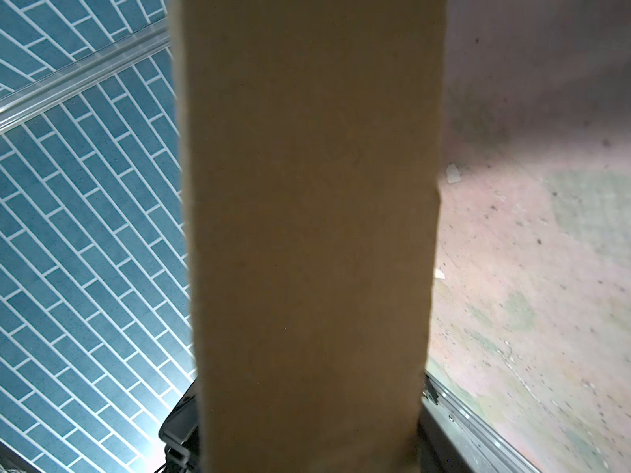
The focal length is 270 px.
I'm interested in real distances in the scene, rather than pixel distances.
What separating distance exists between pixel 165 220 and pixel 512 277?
712mm

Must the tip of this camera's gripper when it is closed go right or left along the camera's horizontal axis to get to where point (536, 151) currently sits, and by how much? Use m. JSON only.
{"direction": "right", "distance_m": 0.077}

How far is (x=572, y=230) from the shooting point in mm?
98

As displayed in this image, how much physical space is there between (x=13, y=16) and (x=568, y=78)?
0.70 meters

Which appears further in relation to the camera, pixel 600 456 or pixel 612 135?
pixel 600 456

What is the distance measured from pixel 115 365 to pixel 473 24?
872 mm

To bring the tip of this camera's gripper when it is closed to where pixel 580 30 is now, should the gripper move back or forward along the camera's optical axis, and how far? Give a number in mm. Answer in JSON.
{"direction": "back", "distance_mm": 23}

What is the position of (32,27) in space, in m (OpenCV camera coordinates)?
(-0.460, -0.319, 0.476)

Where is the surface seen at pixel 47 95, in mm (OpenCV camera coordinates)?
(-539, -265, 582)

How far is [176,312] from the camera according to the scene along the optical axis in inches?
27.31

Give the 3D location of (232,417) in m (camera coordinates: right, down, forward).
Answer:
(-0.019, 0.040, 0.062)

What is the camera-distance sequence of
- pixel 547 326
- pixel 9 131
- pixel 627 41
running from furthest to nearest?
pixel 9 131 → pixel 547 326 → pixel 627 41

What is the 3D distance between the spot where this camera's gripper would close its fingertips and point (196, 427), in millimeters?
156

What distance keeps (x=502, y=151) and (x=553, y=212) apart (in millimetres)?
30

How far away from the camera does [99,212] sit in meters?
0.64

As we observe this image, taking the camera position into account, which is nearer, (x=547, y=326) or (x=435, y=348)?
(x=547, y=326)

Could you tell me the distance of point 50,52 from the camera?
535 mm

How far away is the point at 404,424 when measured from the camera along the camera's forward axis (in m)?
0.07

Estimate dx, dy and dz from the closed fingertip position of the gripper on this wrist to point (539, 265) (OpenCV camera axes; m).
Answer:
(0.101, -0.042, 0.027)

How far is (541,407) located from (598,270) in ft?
0.48

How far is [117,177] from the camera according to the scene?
0.64 meters

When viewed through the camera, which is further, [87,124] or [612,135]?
[87,124]

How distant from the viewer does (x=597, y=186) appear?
0.273ft

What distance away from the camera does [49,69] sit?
1.858 ft

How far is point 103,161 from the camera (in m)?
0.63

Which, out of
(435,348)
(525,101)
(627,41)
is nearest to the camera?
(627,41)

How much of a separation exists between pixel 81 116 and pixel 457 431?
82.5 centimetres
